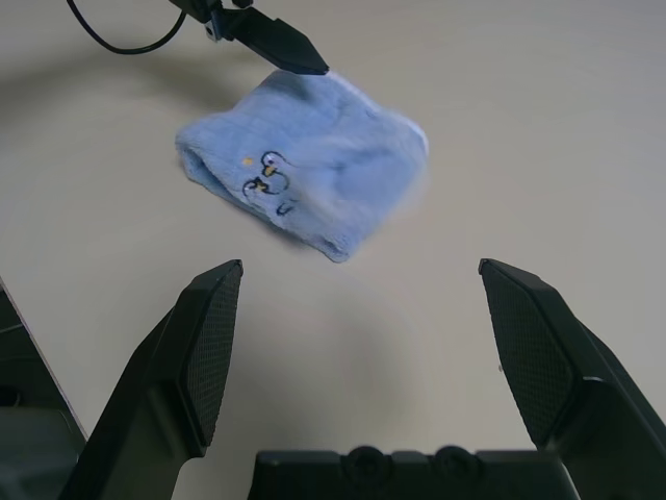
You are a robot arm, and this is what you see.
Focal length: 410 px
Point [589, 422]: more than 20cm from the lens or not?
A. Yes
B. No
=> B.
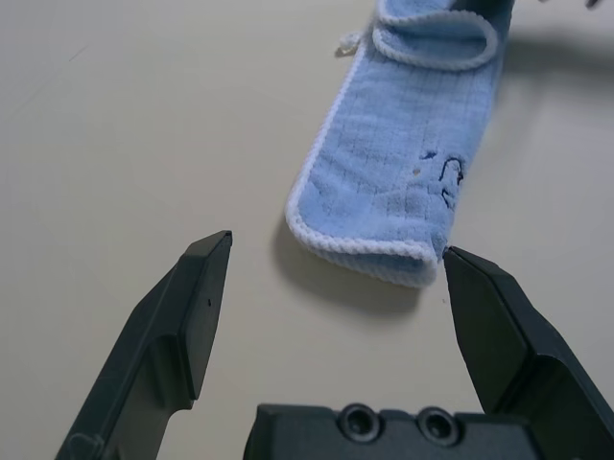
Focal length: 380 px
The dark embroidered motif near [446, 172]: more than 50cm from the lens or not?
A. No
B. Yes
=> A.
